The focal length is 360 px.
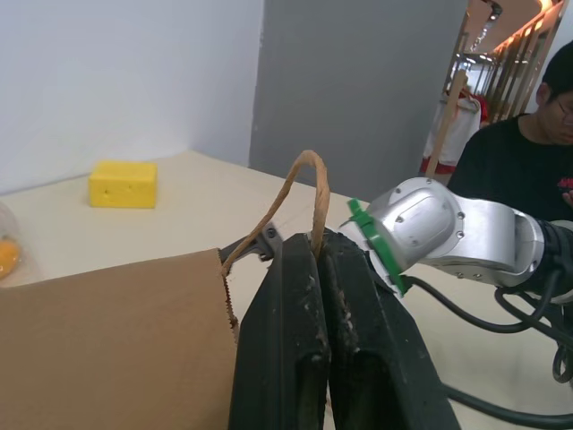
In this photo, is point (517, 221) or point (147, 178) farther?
point (147, 178)

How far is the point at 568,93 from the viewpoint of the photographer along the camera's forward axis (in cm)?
83.4

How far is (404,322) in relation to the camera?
6.4 centimetres

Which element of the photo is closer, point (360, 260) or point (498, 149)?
point (360, 260)

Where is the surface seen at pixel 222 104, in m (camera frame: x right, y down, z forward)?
(-0.171, -0.299, 0.937)

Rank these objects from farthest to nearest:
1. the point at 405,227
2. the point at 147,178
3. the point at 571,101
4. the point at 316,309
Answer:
the point at 571,101 → the point at 147,178 → the point at 405,227 → the point at 316,309

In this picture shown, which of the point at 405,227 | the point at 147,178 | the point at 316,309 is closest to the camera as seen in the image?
the point at 316,309

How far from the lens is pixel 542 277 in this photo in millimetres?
258

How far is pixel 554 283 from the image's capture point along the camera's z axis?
0.836ft

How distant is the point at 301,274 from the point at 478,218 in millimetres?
232

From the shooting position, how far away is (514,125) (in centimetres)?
92.4

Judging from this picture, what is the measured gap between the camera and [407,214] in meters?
0.246

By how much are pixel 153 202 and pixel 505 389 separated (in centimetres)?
51.5

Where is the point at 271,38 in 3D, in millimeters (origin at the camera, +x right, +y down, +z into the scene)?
(-41, -488, 962)

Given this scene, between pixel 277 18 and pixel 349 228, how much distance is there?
0.873 m

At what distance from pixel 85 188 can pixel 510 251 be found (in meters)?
0.623

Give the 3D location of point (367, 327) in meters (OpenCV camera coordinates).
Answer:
(0.014, 0.019, 0.059)

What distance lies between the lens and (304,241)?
0.274 feet

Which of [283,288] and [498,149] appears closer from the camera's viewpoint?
[283,288]

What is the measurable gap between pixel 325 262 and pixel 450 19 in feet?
3.480

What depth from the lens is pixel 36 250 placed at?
413mm

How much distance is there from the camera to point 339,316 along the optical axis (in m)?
0.062

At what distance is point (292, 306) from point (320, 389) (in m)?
0.014
